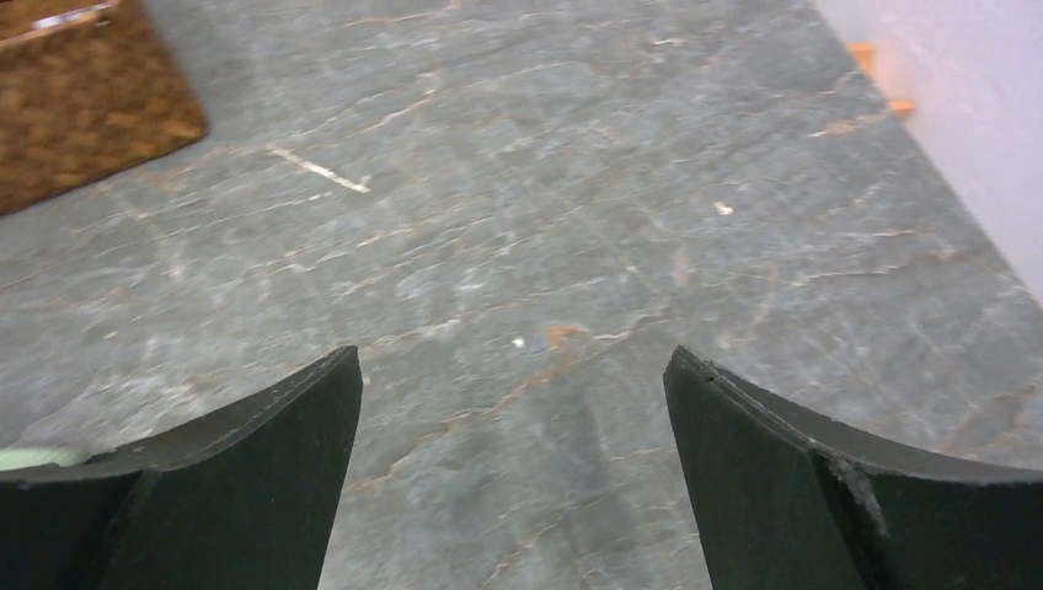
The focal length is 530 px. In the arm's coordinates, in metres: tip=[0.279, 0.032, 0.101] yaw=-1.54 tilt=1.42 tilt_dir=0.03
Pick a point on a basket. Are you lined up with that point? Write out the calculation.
Basket: at (99, 105)
Where the gripper would land, going straight down: (505, 444)
Error right in the picture ≈ -0.203 m
Error up in the picture ≈ 0.150 m
Picture right, in the arm's axes = (cos(yaw), sin(yaw)) = (cos(-1.54), sin(-1.54)) = (0.031, -1.000)
Picture up, in the arm's axes = (-sin(yaw), cos(yaw)) = (1.000, 0.031)
Move = error right × picture right + error up × picture up = -0.203 × (0.031, -1.000) + 0.150 × (1.000, 0.031) = (0.144, 0.208) m
Goal = tip + move = (0.279, 0.032) + (0.144, 0.208) = (0.423, 0.240) m
Distance to move = √(0.144² + 0.208²) = 0.253 m
Lined up (within 0.02 m)? 0.253 ≥ 0.02, so no
